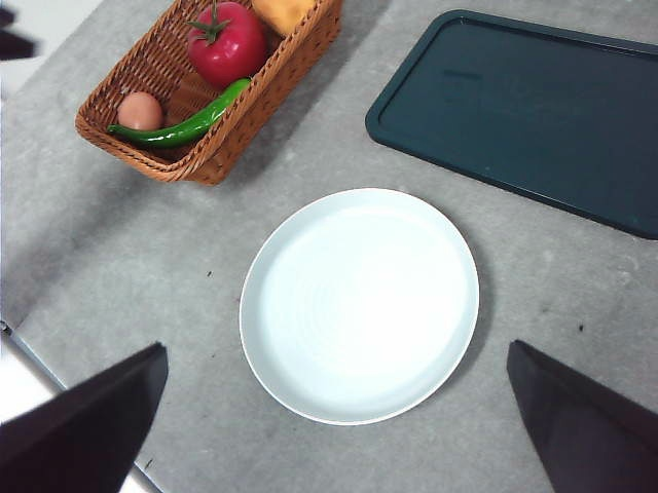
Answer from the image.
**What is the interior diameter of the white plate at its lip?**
177 millimeters.

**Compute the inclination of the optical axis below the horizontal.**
57°.

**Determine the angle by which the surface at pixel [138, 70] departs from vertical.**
8°.

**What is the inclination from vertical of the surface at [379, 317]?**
90°.

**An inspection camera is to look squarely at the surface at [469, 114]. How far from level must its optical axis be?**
89°.

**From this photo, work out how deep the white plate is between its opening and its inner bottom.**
14 millimeters.

